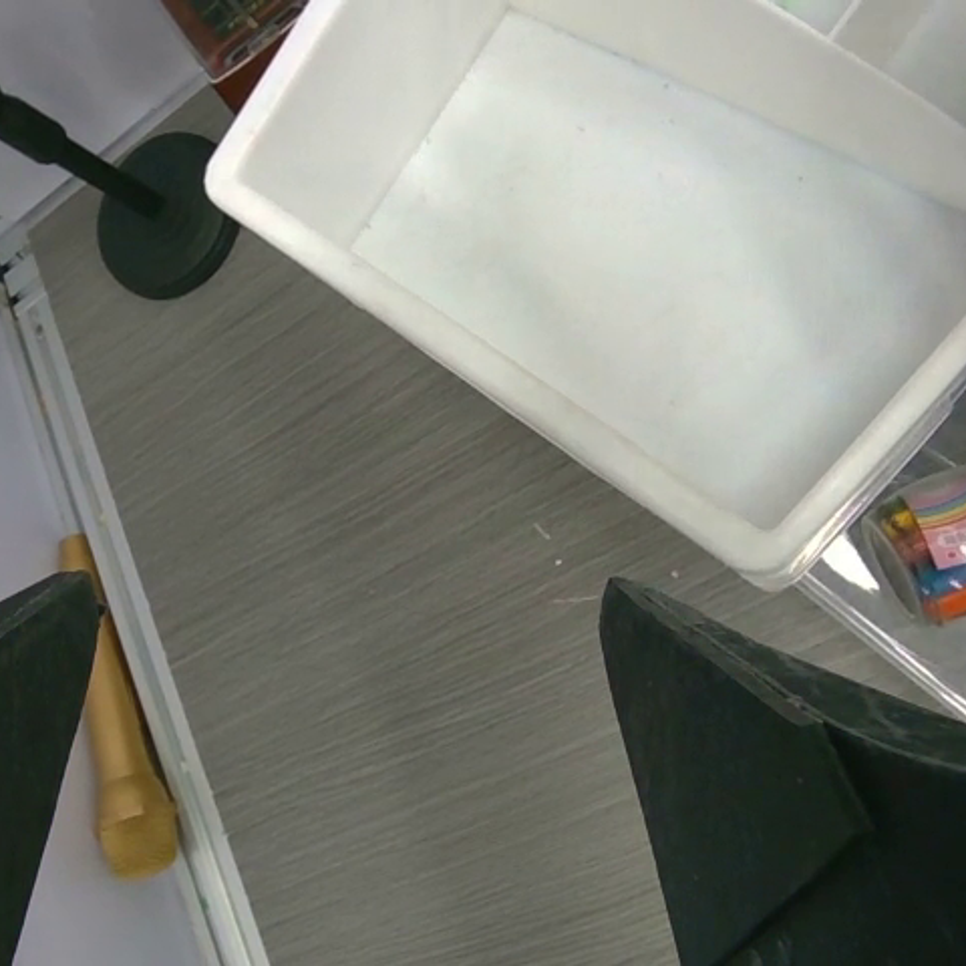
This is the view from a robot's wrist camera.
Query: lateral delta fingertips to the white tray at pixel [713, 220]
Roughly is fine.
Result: right by 10 cm
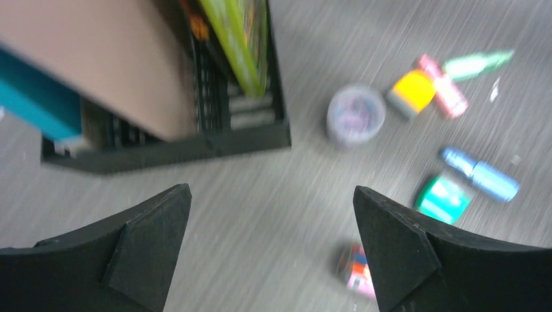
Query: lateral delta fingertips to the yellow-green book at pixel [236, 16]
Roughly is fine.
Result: left by 3 cm
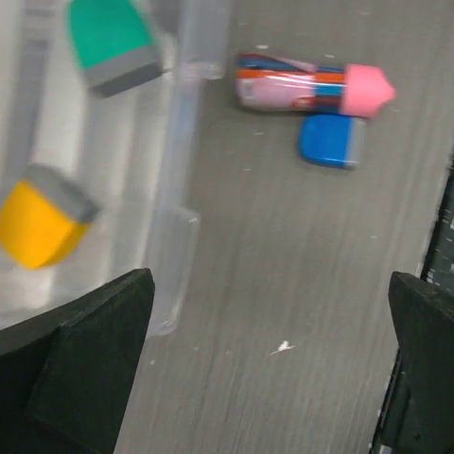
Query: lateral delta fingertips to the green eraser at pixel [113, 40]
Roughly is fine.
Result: left by 9 cm
